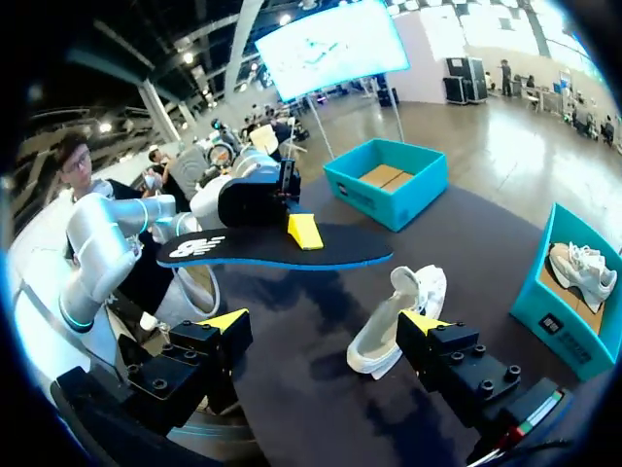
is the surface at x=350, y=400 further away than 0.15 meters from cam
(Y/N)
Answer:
Y
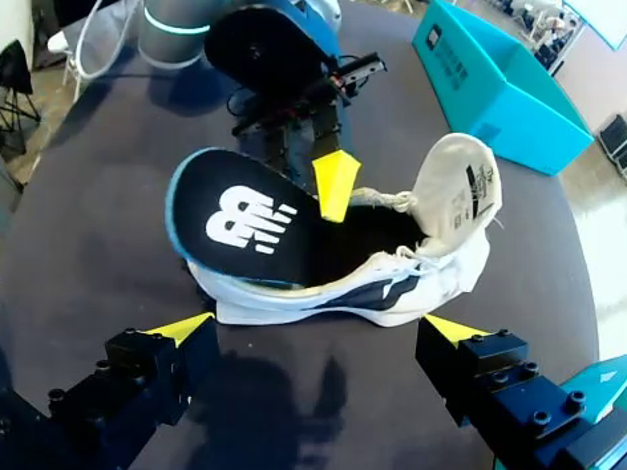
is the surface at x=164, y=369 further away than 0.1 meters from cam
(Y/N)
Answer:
N
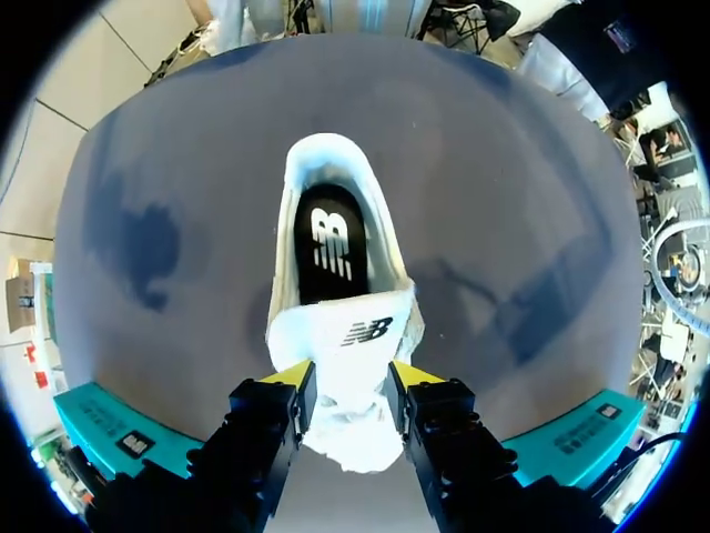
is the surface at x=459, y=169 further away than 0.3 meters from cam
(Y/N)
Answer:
N
